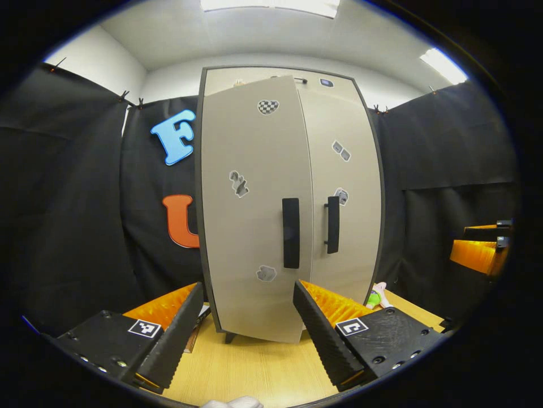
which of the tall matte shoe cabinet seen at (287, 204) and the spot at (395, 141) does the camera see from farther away The spot at (395, 141).
